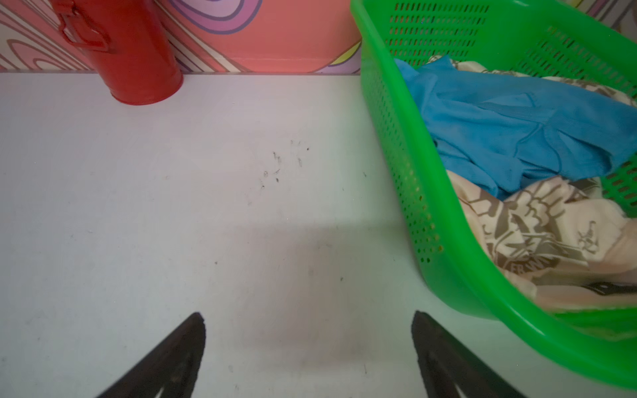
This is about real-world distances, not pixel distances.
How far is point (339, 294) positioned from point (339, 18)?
0.343 meters

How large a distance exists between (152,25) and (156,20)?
1.2 centimetres

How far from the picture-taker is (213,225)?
20.5 centimetres

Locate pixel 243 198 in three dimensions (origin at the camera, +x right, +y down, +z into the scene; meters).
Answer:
(-0.065, 0.001, 0.220)

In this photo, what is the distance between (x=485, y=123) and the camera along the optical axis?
202 millimetres

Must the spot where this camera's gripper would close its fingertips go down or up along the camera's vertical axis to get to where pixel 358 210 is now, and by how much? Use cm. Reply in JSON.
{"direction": "up", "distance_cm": 3.9}

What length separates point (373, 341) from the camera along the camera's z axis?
0.538 ft

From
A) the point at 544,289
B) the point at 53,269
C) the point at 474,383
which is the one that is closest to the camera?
the point at 474,383

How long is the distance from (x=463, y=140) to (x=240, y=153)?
21.9 centimetres

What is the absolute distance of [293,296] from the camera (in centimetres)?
17.7

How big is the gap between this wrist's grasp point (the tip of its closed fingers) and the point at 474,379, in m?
0.057

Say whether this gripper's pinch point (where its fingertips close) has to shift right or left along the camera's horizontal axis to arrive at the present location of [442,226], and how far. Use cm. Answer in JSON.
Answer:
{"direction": "right", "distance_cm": 7.4}

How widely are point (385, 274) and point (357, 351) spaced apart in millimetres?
59

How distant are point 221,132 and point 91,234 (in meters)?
0.152

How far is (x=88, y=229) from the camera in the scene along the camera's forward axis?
0.646 ft

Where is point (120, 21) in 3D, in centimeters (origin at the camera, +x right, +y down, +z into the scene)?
(-19.2, -16.8, 22.7)

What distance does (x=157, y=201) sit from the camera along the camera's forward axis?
0.704 ft

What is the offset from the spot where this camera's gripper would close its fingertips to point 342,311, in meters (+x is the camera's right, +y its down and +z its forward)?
(0.027, 0.032, 0.079)

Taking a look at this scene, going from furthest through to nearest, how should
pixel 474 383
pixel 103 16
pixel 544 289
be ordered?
1. pixel 103 16
2. pixel 544 289
3. pixel 474 383

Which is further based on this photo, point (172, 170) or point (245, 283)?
point (172, 170)

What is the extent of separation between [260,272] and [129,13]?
0.279 metres

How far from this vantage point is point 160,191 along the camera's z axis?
0.221m

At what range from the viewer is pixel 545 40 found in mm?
271

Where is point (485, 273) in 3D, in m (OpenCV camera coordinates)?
(0.083, 0.034, 0.105)

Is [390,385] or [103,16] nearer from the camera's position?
[390,385]

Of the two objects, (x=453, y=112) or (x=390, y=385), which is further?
(x=453, y=112)

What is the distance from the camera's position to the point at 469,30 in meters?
0.300
